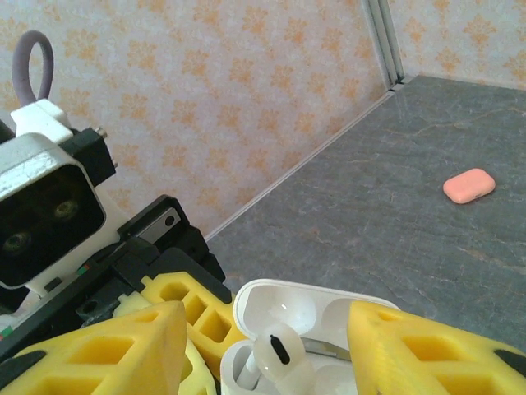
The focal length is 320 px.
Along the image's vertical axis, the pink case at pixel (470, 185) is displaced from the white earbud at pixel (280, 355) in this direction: up.
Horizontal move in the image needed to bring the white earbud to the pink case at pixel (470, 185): right.
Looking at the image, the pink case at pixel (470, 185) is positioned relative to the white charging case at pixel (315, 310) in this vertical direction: up.
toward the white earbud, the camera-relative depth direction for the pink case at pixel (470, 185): closer
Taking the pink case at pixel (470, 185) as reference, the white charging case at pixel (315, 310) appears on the left side in the photo.
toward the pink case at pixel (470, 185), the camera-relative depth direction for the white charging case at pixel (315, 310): farther
